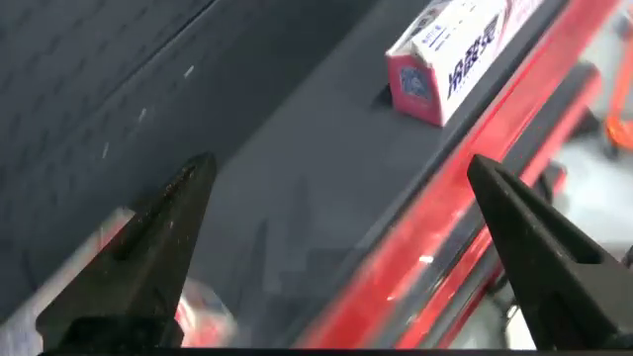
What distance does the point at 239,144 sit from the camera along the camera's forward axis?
0.938 feet

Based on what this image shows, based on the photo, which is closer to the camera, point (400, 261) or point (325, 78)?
point (400, 261)

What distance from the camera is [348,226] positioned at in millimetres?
219

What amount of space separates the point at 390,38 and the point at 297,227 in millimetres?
196

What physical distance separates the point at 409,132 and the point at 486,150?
0.054 metres

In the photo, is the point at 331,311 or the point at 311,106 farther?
the point at 311,106

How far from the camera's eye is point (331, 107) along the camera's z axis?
0.909 feet

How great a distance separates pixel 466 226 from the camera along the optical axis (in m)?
0.225

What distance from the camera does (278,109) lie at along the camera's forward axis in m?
0.294

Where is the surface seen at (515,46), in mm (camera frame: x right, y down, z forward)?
(158, -107, 253)

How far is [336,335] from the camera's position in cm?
19.2

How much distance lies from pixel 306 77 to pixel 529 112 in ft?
0.613

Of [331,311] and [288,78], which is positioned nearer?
[331,311]

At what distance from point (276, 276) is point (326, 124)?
129mm

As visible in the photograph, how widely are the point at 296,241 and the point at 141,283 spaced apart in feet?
0.509

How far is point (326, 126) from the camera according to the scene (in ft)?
0.882

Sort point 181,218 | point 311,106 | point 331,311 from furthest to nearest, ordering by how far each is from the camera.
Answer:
1. point 311,106
2. point 331,311
3. point 181,218

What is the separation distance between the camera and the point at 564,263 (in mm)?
78

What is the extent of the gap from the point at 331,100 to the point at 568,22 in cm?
20.2

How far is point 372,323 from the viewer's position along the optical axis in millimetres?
202

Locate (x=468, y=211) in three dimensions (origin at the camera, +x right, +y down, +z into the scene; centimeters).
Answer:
(10.7, 2.0, 22.7)

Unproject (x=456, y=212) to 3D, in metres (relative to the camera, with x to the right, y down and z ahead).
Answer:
(0.097, 0.020, 0.222)

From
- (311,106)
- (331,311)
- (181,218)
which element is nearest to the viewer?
(181,218)
